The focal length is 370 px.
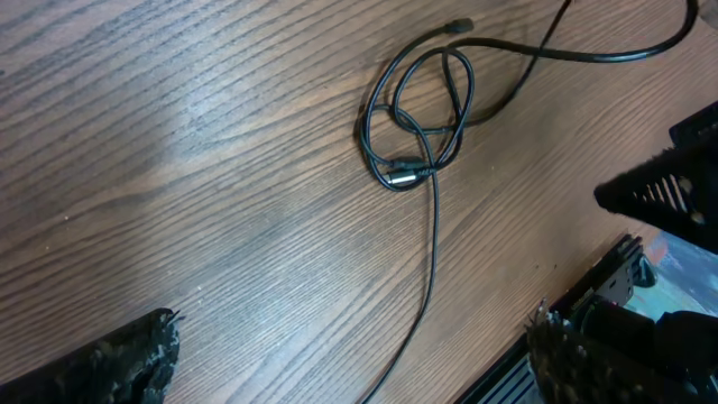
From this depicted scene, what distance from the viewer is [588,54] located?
15.30 inches

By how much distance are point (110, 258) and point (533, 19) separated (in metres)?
0.41

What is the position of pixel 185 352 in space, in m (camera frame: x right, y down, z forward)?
(-0.123, 0.106, 0.255)

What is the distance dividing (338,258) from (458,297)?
0.15 m

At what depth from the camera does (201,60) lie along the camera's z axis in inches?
8.84

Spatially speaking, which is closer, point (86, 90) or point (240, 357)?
point (86, 90)

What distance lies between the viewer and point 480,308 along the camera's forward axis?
15.82 inches

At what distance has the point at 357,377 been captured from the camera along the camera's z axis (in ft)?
1.10

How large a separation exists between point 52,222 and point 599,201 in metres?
0.34

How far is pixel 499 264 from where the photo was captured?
0.40m

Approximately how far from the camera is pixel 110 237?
0.720ft

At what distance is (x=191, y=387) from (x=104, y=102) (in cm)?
20.1

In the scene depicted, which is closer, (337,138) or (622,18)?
(337,138)

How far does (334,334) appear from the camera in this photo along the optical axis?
314 millimetres

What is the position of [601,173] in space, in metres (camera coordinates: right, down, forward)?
(0.313, -0.038, 0.467)

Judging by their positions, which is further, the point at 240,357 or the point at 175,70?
the point at 240,357

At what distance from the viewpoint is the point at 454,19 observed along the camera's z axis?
1.013ft

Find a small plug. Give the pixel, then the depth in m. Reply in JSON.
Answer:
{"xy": [406, 174], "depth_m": 0.311}
